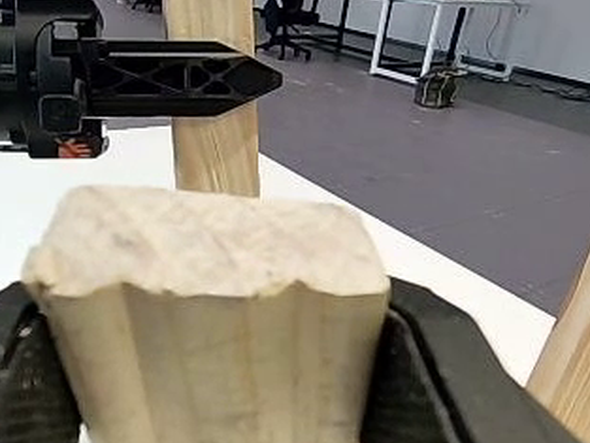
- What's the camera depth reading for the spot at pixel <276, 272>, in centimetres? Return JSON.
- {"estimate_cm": 7.3}
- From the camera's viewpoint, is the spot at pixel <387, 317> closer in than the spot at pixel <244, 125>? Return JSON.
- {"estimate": true}
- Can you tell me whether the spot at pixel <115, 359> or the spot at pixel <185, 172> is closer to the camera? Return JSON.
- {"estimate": "spot at pixel <115, 359>"}
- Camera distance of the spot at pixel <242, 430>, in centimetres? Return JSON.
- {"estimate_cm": 8.2}
